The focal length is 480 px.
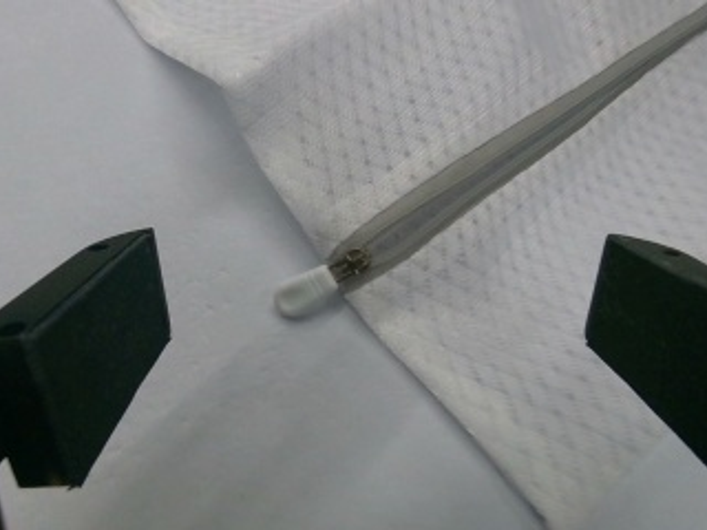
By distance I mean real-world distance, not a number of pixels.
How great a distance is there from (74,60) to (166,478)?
152 mm

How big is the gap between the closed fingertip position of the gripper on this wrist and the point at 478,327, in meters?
0.050

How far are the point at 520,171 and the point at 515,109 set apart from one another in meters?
0.027

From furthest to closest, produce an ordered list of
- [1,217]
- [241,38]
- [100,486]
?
[241,38] → [1,217] → [100,486]

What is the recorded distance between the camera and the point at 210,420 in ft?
0.409

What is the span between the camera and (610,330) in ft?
0.298

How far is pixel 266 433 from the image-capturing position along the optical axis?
0.124m

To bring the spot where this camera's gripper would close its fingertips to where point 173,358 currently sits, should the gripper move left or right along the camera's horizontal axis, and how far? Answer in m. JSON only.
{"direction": "left", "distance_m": 0.052}

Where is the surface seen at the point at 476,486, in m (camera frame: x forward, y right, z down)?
(0.122, 0.031, 0.056)

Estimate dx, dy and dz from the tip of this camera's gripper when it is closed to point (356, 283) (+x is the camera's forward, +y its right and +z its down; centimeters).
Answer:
(3.4, -0.2, 1.0)

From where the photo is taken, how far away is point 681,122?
17.4cm

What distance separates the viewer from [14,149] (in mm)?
157

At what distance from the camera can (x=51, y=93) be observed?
0.168m

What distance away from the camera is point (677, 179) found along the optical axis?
0.537 feet

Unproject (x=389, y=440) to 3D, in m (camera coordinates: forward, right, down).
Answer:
(0.125, 0.009, 0.046)

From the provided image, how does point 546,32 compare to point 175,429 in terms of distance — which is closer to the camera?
point 175,429

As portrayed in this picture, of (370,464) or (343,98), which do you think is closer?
(370,464)

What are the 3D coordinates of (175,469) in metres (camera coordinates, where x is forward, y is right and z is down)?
(0.119, -0.045, 0.052)

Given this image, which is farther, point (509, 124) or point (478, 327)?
point (509, 124)

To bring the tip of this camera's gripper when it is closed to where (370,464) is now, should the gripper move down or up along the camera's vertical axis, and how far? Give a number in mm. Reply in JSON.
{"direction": "down", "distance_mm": 56}

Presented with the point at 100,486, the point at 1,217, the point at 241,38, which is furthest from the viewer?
the point at 241,38

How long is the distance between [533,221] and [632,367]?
7.6 cm

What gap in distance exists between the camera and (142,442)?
0.121 metres

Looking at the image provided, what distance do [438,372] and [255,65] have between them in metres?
0.129

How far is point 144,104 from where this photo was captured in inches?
6.62

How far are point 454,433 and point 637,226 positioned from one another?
0.299 ft

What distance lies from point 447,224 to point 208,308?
7.7cm
